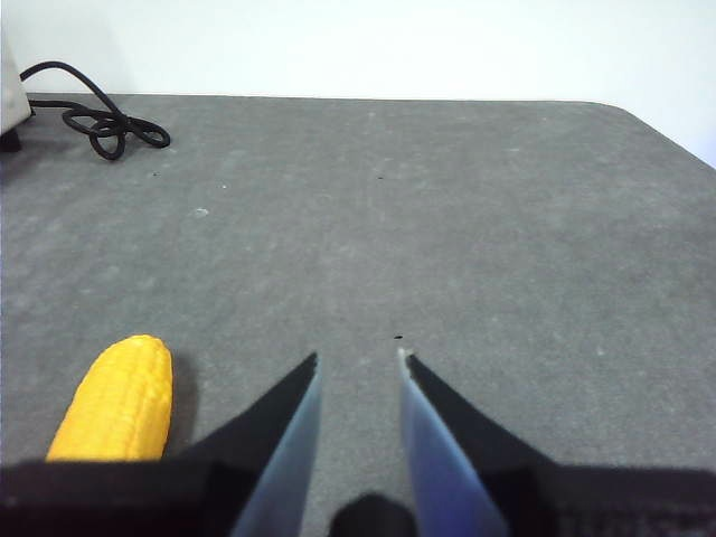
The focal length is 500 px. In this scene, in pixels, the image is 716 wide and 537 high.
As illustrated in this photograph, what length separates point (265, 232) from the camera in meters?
0.42

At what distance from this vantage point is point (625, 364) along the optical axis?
0.30 meters

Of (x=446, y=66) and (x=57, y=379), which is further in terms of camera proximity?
(x=446, y=66)

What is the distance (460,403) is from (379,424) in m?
0.17

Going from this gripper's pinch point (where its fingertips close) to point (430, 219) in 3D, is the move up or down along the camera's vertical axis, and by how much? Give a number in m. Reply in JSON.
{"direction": "up", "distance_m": 0.068}

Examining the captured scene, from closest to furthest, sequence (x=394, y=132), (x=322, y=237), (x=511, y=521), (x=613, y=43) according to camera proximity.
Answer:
(x=511, y=521), (x=322, y=237), (x=394, y=132), (x=613, y=43)

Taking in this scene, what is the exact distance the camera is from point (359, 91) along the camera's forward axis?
28.79 inches

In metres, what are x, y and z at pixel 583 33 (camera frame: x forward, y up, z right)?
(0.690, 0.319, 0.295)

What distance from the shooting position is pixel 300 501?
10.6 centimetres

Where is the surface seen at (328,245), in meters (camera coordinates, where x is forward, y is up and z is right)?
(0.405, 0.017, -0.031)

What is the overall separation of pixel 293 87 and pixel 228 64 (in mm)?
93

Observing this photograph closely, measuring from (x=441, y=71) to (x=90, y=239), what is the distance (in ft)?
1.71

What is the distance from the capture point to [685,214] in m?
0.47

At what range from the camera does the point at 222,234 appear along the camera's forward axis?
412 mm

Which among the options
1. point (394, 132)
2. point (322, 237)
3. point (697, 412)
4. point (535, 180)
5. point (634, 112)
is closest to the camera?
point (697, 412)

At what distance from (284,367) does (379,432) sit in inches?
2.74

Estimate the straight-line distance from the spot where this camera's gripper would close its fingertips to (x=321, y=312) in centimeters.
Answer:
20.3

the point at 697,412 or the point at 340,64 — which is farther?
the point at 340,64

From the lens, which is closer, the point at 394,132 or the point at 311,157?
the point at 311,157

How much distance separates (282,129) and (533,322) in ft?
1.37

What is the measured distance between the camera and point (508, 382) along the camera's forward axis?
0.29 meters

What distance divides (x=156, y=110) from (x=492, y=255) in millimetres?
503

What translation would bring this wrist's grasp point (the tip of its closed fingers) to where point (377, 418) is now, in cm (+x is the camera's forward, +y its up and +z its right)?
(13.1, -5.4, 0.6)

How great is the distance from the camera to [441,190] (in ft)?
1.63

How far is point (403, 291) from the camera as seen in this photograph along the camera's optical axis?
0.36 meters

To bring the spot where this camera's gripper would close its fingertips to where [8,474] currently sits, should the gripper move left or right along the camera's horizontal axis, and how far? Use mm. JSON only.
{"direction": "left", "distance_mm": 38}

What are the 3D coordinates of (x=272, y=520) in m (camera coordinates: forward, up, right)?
(0.083, -0.041, -0.015)
